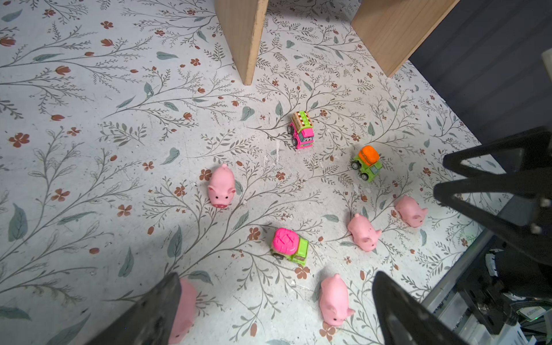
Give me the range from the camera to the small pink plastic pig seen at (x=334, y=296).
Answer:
8.5 in
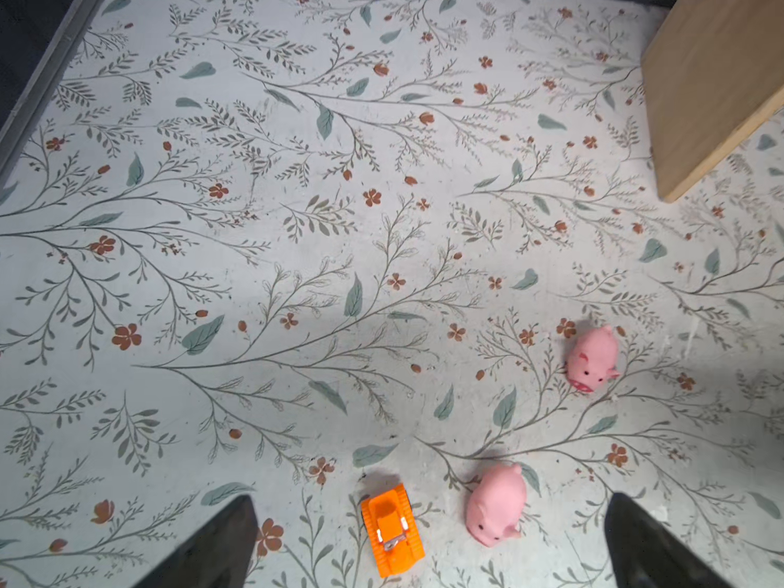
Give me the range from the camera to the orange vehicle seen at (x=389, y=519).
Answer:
7.9 in
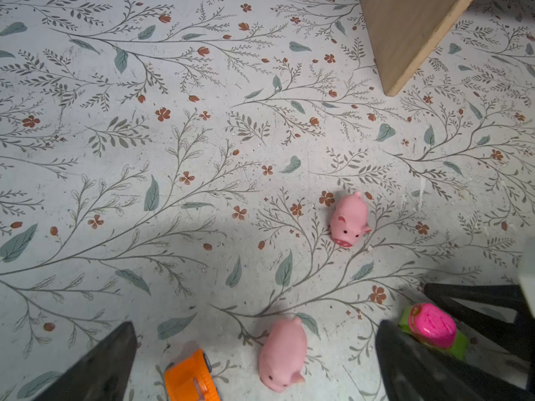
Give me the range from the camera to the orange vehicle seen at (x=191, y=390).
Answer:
6.0 in
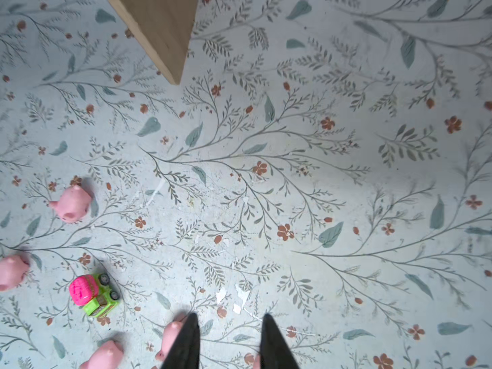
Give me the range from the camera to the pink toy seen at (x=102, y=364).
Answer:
10.2 in
